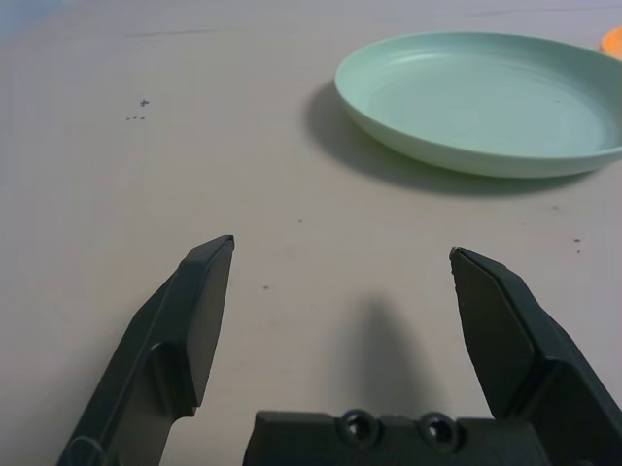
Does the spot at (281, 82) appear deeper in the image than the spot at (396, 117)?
Yes

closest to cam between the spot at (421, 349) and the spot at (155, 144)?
The spot at (421, 349)

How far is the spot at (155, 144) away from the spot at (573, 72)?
0.291 metres

